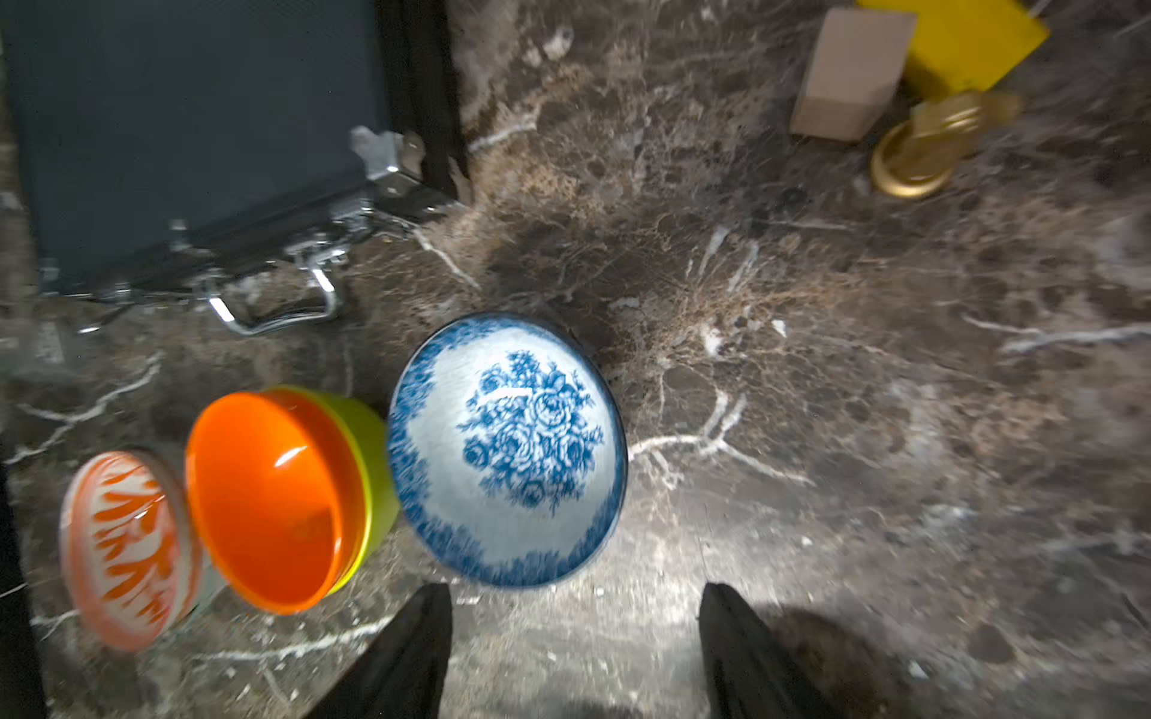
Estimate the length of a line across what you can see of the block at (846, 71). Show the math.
Real size ≈ 3.2 cm
Edge pixels: (809, 60), (896, 87)
Size in pixels = √((896 - 809)² + (87 - 60)²) = 91 px
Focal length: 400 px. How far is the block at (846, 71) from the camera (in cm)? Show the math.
Depth = focal length · real size / size in pixels = 400 · 3.2 / 91 = 14.1 cm
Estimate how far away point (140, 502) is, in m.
0.288
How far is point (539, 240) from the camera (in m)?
0.224
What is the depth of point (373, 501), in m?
0.209
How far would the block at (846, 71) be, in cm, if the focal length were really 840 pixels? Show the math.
Depth = focal length · real size / size in pixels = 840 · 3.2 / 91 = 29.5 cm
